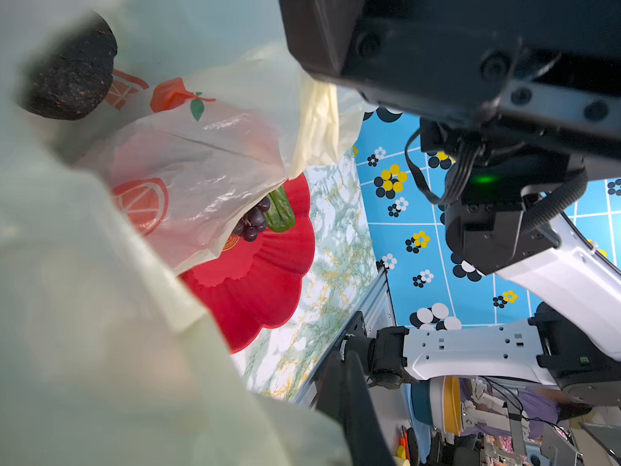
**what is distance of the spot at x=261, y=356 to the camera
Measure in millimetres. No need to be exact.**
roughly 366 mm

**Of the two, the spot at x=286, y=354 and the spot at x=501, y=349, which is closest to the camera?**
the spot at x=501, y=349

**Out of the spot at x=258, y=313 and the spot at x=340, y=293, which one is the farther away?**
the spot at x=340, y=293

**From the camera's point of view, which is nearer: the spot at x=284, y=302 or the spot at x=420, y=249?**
the spot at x=284, y=302

